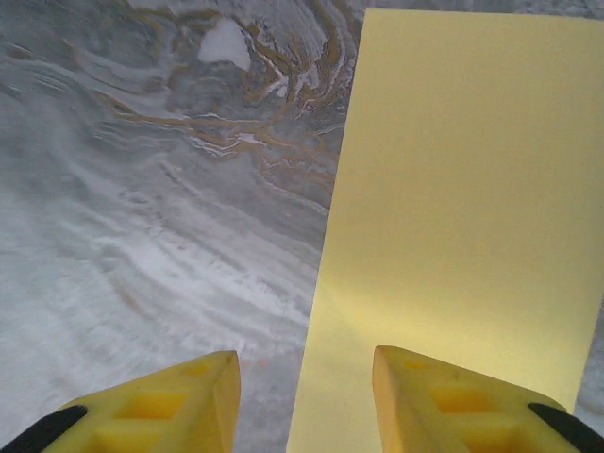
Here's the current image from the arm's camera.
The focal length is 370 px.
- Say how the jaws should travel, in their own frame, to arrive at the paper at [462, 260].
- right by 2 inches; up by 0 inches; forward by 2 inches
